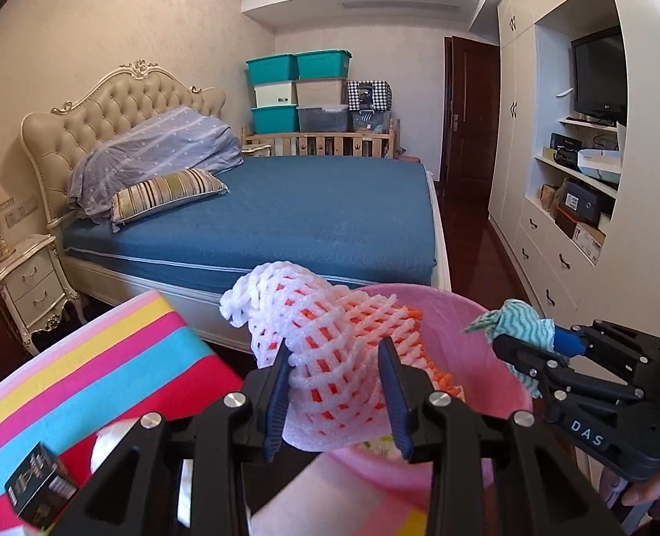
**Question:** How far would I have to move to get from the spot at pixel [250, 423] to the spot at pixel [291, 103] in a straight line? Use m. A rough figure will do. Number only.
**Answer:** 3.4

**Question:** Tell me the distance from the viewpoint to the spot at pixel [358, 62]. Use m. A rough figure will do. Number only.
**Answer:** 3.1

**Question:** Please report the distance between the lens and the spot at pixel [108, 143]. Use m. A rough figure will do. Number only.
**Answer:** 1.1

